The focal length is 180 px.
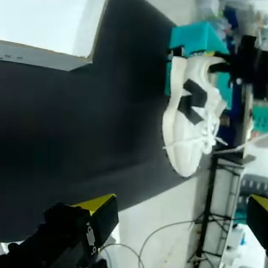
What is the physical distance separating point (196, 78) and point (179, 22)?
2.08m

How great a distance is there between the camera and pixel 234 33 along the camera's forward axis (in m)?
2.71

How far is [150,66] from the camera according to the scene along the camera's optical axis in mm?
584

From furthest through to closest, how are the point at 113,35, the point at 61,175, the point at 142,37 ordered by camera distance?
1. the point at 142,37
2. the point at 113,35
3. the point at 61,175

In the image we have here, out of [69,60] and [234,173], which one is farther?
[234,173]

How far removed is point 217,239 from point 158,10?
4.15 m

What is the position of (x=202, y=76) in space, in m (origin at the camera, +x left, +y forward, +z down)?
(-0.141, 0.350, -0.123)

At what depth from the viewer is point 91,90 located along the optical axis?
0.44m

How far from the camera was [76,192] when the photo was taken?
1.451 feet

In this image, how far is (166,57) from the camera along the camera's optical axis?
2.092 ft

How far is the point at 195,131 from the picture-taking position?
13.73 inches

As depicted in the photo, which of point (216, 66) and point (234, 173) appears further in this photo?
point (234, 173)

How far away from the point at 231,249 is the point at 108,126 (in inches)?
142.26

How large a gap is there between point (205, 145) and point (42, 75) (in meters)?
0.38

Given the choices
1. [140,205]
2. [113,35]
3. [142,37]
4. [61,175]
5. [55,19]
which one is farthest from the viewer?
[140,205]

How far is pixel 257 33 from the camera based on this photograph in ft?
7.37

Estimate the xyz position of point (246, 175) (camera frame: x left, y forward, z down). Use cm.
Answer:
(-188.5, 264.5, 74.6)

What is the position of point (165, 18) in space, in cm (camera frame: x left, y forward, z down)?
(-9.2, 59.4, -44.3)

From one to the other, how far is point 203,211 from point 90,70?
12.194ft

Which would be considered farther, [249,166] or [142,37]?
[249,166]

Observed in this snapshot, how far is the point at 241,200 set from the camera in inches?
97.86

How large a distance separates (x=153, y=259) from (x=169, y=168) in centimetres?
212.4

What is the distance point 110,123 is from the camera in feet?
1.65
